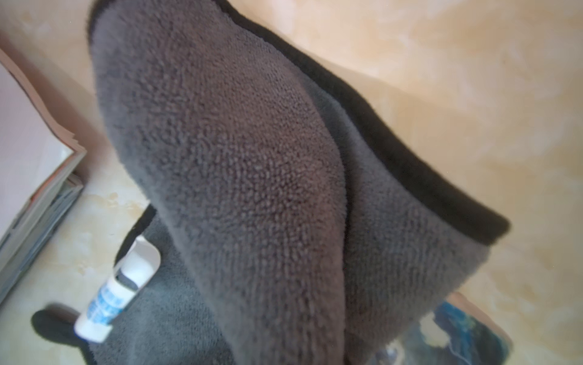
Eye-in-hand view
Between the spot at pixel column 97, row 323 and the spot at pixel column 495, row 291, how far is it? I need it in mm. Answer in JSON.
=> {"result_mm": 208}
Now find how far the spot at pixel column 499, row 304 is from the spot at pixel column 517, row 27. I need it in mm. Answer in JSON.
=> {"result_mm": 135}
Now find how far the spot at pixel column 509, row 38 is from the spot at pixel column 498, row 304. I need it in mm. Answer in JSON.
=> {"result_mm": 130}
Estimate how far from the lens the spot at pixel column 499, row 304 is. I need it in mm. Answer in JSON.
=> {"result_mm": 107}
What is the distance between the camera and the spot at pixel column 498, row 304? I need it in mm. Answer in JSON.
=> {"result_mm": 107}
